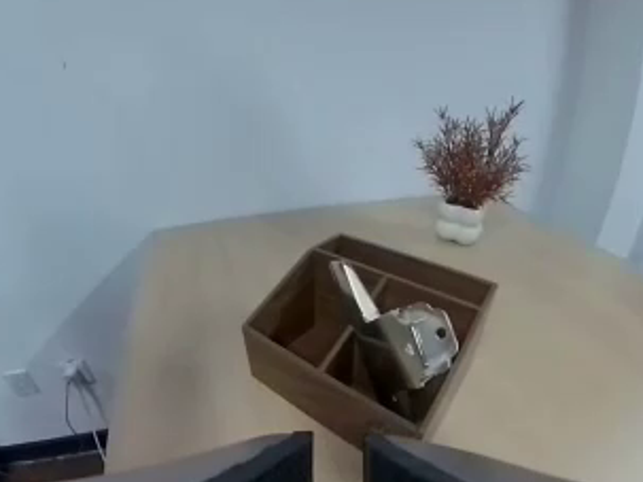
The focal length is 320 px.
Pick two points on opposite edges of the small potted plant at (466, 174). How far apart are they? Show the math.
Actual span ≈ 16.8 cm
Endpoints: (431, 178), (524, 168)
Apparent span = sqrt((524 - 431)^2 + (178 - 168)^2) = 94 px
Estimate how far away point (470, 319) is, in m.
0.255
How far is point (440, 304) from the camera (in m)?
0.267
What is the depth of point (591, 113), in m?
0.838
